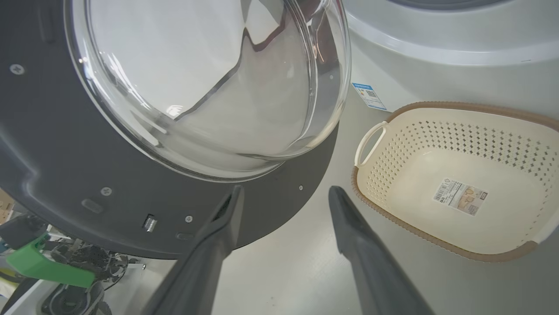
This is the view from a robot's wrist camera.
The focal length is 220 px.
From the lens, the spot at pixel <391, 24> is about 32.3 cm away.
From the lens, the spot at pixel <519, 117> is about 28.6 cm away.
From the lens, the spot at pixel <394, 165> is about 48.0 cm away.
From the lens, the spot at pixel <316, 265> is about 50.4 cm away.
